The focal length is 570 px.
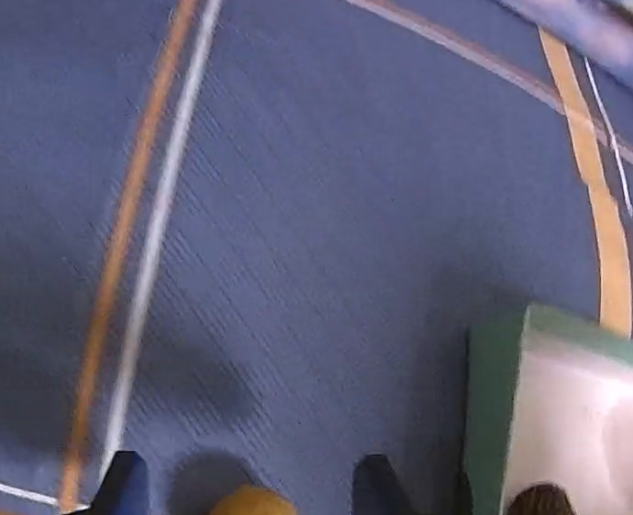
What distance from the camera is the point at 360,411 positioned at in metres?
0.170

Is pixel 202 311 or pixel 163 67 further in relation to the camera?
pixel 163 67

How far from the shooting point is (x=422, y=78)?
0.791 ft

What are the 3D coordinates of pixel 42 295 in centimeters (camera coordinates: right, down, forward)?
(-7.4, 0.9, 14.0)

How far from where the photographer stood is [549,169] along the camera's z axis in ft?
0.847

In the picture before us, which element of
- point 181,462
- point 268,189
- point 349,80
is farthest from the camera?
point 349,80

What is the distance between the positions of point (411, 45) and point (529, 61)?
93 mm

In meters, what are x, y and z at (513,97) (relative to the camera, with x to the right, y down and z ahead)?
(0.102, -0.082, 0.269)

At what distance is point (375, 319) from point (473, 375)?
0.134 ft

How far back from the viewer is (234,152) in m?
0.183

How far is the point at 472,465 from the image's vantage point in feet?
0.556

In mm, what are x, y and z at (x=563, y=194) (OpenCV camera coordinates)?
(121, -33, 257)

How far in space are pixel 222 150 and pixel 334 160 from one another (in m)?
0.041

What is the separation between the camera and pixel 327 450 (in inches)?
6.32

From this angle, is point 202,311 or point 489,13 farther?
point 489,13

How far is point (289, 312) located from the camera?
171 millimetres

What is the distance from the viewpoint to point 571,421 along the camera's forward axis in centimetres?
20.7

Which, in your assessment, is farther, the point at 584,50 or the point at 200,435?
the point at 584,50

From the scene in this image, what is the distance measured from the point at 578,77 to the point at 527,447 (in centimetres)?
24.2

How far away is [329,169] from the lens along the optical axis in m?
0.197

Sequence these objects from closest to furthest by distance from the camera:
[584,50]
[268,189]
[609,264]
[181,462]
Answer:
[181,462] → [268,189] → [609,264] → [584,50]

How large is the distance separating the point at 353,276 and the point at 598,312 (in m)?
0.129

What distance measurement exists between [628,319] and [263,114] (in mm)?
194
